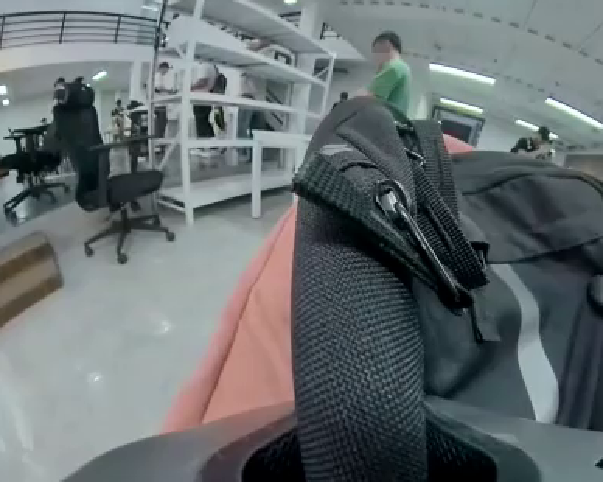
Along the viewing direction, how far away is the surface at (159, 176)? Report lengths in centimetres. 175.5
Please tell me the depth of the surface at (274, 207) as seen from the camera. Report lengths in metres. 2.541
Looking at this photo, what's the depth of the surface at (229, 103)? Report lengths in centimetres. 201.6
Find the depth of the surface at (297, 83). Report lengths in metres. 2.998
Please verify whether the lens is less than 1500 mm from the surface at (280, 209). No
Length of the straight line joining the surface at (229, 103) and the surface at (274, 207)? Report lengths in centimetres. 106.7
